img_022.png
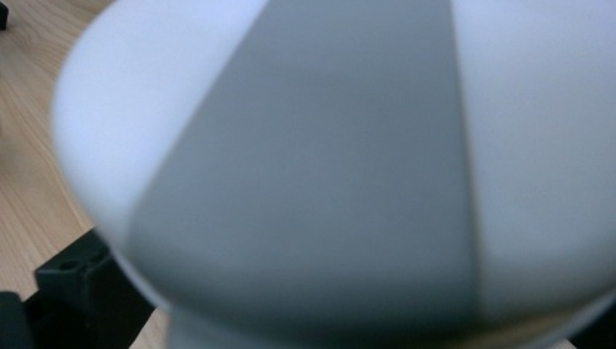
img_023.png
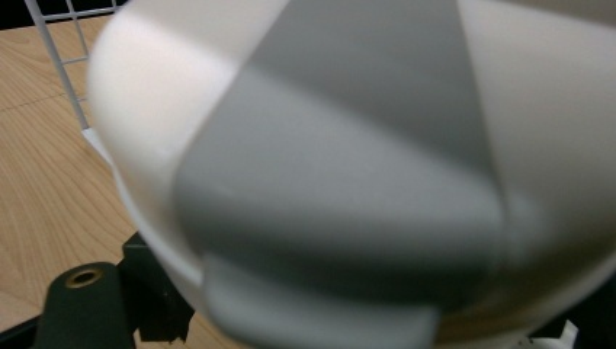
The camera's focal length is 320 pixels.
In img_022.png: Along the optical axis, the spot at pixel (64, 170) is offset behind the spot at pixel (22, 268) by 0.035 metres.
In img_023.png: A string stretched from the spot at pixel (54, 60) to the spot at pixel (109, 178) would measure 0.077 metres.
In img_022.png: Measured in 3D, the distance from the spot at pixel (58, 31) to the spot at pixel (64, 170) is 0.187 metres.
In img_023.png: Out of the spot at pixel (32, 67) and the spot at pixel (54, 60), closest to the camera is the spot at pixel (54, 60).
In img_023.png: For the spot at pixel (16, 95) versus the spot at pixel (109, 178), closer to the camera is the spot at pixel (109, 178).
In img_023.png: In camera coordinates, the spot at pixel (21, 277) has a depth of 0.161 metres.
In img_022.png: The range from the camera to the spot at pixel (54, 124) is 0.207 metres.
